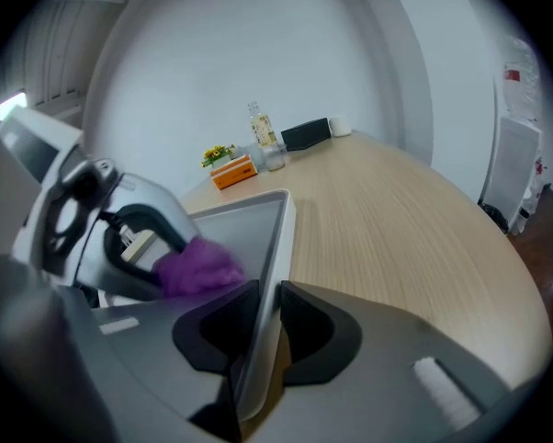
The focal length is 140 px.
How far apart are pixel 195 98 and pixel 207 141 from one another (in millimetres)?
298

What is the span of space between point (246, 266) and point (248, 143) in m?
0.82

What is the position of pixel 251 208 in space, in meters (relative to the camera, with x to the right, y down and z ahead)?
(-0.043, -0.023, 0.232)

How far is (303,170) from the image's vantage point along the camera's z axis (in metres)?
0.34

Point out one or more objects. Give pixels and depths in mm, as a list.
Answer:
- cloth [200,264]: 79 mm

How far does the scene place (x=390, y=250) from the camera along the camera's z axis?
107 mm

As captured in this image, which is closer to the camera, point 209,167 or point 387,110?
point 387,110

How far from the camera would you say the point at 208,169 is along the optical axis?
929mm

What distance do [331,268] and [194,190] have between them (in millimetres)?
821

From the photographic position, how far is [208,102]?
0.62m

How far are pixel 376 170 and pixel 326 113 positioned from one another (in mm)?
585

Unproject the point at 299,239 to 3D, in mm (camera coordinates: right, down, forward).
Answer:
(28, 22, 165)

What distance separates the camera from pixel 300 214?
201mm

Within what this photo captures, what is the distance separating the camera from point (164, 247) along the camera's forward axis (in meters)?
0.25

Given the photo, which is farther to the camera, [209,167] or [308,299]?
[209,167]

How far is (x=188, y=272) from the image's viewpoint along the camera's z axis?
80mm

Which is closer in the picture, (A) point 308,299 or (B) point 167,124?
(A) point 308,299

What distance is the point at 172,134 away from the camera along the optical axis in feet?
2.57
